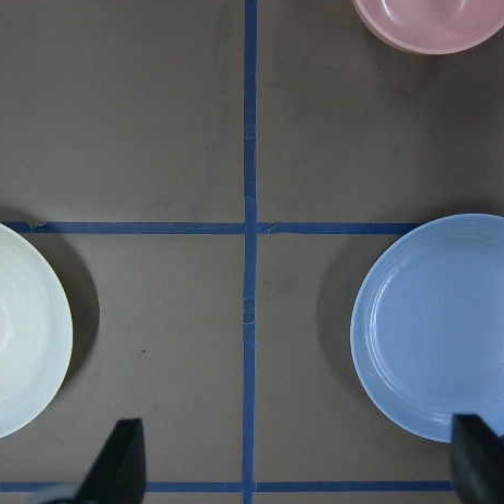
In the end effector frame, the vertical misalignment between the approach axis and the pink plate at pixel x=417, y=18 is 9 inches up.
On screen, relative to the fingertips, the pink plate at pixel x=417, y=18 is higher.
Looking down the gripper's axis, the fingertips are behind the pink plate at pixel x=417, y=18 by 11 inches.
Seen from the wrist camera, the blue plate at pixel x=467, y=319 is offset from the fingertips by 7 inches to the right.
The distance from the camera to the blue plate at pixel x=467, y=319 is 18 inches.
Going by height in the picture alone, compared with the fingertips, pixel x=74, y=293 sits higher.
